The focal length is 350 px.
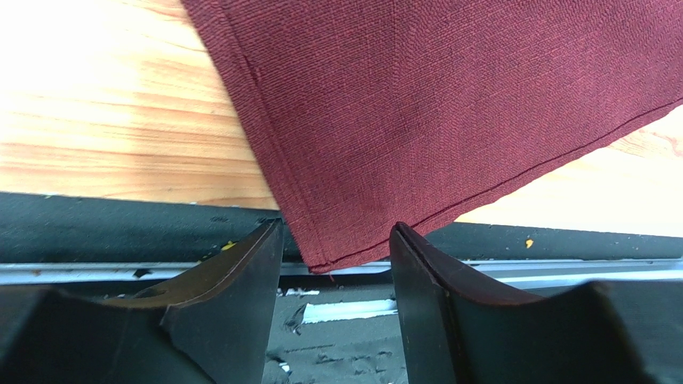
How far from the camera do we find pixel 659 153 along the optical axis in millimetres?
234

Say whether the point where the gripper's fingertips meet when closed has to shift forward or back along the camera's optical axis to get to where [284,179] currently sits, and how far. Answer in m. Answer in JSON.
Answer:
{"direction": "back", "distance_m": 0.019}

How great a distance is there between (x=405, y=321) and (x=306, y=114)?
0.077 m

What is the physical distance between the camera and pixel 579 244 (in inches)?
10.52

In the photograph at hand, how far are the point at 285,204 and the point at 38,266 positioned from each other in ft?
0.287

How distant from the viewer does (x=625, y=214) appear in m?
0.255

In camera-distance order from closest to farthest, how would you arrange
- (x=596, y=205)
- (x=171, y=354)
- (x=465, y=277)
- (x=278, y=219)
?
(x=171, y=354)
(x=465, y=277)
(x=278, y=219)
(x=596, y=205)

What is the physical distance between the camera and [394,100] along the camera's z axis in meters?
0.133

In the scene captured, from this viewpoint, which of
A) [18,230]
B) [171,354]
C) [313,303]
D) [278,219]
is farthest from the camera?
[313,303]

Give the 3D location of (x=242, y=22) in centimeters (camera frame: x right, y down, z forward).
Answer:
(-2.8, -5.0, 10.1)

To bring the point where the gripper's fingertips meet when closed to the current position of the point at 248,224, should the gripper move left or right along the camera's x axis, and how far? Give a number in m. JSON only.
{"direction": "left", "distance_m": 0.036}

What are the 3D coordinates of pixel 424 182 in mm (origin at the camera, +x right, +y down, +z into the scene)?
(40, -4, 160)

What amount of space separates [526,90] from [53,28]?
175 millimetres

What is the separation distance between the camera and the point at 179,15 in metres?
0.094

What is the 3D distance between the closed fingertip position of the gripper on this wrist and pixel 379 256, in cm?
3.3

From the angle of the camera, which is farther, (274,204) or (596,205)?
(596,205)

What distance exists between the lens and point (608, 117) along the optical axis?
0.631 feet

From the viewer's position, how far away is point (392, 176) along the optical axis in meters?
0.150

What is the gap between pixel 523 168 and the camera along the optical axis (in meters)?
0.183

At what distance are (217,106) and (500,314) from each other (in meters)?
0.097

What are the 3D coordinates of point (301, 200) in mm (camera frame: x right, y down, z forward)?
(-14, 4, 138)

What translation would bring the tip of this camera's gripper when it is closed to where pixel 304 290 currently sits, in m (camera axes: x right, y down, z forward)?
(-0.014, 0.029, 0.010)

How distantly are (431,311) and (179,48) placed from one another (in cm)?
9.8

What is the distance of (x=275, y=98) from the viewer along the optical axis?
11.6 cm

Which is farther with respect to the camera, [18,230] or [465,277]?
[18,230]

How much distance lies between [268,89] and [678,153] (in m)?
0.297

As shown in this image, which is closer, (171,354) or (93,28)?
(171,354)
